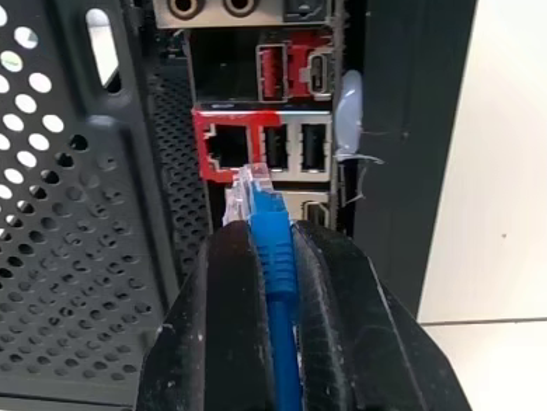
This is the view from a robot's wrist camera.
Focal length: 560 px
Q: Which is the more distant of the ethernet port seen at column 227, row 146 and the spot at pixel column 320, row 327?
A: The ethernet port seen at column 227, row 146
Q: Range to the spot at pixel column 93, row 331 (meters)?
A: 0.170 m
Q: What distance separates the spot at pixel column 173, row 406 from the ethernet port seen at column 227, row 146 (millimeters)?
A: 83 mm
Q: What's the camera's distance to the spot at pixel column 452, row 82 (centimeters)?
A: 12.1 cm
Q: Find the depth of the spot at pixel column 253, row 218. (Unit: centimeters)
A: 10.1 cm
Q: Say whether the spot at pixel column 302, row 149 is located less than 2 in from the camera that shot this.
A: No
